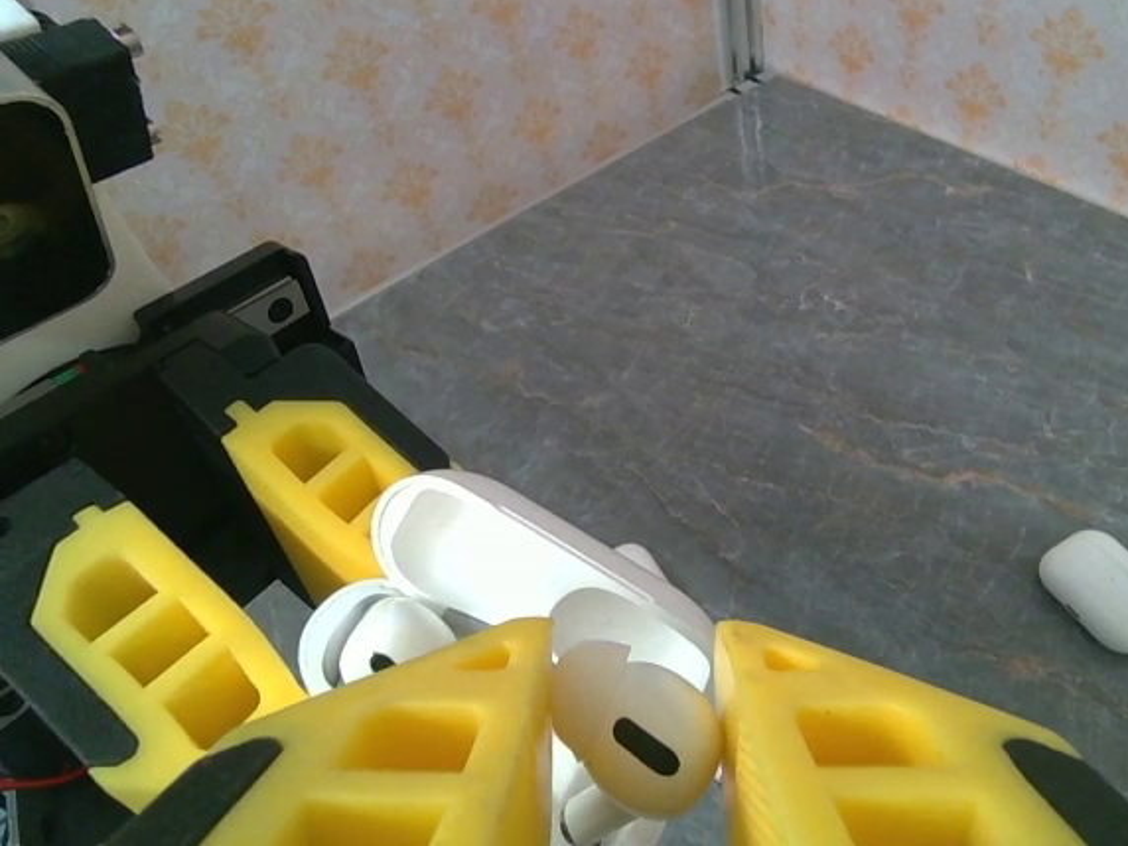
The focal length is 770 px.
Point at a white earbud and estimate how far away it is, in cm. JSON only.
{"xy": [401, 630], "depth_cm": 11.1}
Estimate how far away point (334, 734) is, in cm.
6.5
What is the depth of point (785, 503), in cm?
46.3
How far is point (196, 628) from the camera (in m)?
0.115
